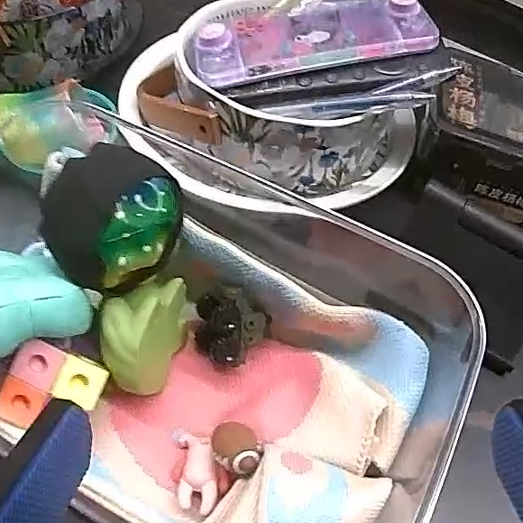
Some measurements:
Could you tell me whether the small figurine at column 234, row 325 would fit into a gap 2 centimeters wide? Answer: No.
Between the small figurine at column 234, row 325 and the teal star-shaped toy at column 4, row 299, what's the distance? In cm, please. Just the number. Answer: 11.0
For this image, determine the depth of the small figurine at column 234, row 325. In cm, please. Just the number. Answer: 26.4
